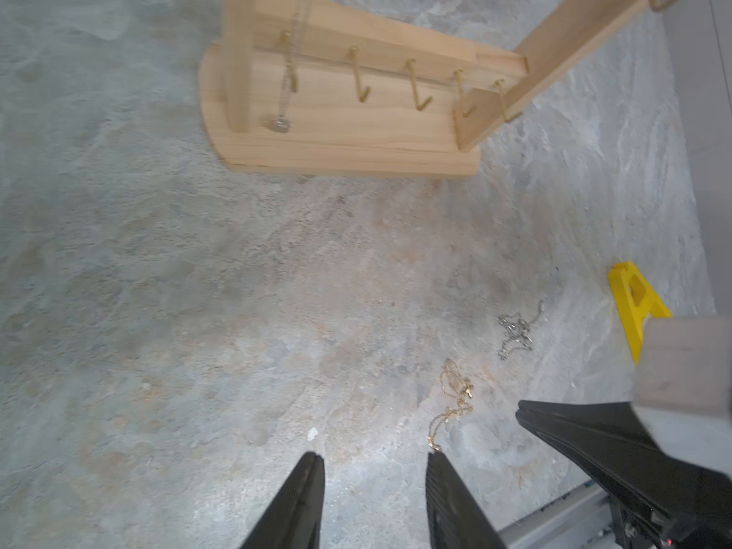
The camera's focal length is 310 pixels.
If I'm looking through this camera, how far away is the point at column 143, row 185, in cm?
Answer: I'd estimate 20.8 centimetres.
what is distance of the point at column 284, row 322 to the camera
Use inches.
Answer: 9.0 inches from the camera.
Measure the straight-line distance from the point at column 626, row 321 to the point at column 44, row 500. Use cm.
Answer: Just about 55.6 centimetres.
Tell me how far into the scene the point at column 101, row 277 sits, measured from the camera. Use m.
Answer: The depth is 0.192 metres.
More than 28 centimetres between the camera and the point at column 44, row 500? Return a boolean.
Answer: false
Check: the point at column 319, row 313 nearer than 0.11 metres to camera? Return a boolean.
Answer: false
